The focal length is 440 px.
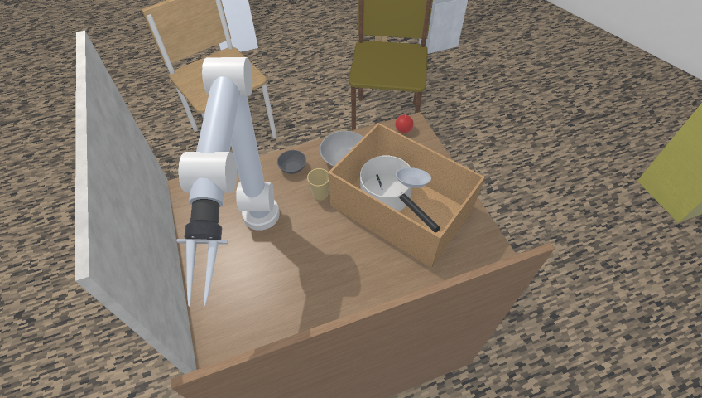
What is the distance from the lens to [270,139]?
112.18 inches

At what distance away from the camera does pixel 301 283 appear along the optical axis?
1.27 meters

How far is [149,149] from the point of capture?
1367 millimetres

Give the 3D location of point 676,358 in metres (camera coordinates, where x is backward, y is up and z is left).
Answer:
(-2.008, -0.731, -1.494)

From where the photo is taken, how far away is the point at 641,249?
2342mm

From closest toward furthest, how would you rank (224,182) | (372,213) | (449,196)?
1. (224,182)
2. (372,213)
3. (449,196)

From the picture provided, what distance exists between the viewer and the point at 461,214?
1.26 m

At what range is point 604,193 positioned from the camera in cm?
256.6

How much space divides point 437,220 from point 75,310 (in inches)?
74.07

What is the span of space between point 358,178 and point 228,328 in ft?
2.08

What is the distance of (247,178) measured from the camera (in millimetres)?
1231

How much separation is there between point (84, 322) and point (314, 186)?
154.8 cm

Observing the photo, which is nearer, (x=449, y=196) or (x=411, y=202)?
(x=411, y=202)

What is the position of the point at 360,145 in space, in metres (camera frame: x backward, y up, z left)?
(-1.374, 0.168, -0.030)

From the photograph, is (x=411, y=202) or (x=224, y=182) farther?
(x=411, y=202)

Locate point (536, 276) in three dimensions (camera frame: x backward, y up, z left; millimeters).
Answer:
(-2257, -399, -954)

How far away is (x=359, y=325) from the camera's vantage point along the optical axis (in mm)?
1073

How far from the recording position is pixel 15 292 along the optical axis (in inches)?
87.94

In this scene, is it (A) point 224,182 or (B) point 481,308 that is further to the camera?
(B) point 481,308

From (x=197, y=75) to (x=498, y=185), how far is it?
73.81 inches

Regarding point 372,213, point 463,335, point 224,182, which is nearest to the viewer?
point 224,182

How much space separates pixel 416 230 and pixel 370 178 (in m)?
0.34

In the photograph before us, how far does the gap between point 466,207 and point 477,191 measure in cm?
6.2
